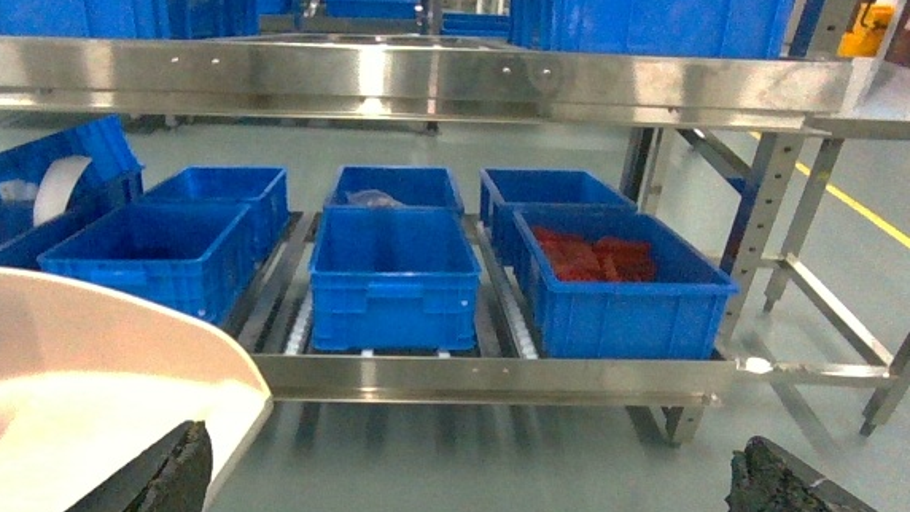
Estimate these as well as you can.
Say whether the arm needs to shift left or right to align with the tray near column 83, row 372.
Left
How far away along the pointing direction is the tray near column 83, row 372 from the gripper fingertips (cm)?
Roughly 15.4 cm
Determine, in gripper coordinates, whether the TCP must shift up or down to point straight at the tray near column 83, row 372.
Down
